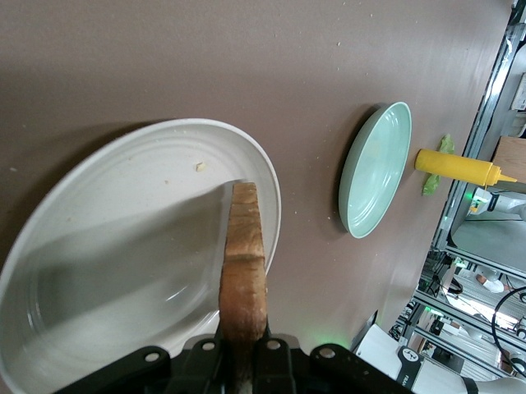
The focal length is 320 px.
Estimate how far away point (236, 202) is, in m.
0.18
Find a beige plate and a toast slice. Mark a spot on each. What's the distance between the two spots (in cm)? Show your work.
Beige plate: pixel (107, 238), depth: about 18.8 cm
Toast slice: pixel (245, 255), depth: about 12.9 cm
Difference in the image plane: about 8.6 cm
Depth difference = 18.8 - 12.9 = 5.9 cm
Straight-line distance = sqrt(difference in the image plane^2 + depth difference^2) = sqrt(8.6^2 + 5.9^2) = 10.4 cm
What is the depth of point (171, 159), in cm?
20.4
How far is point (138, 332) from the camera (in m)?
0.23
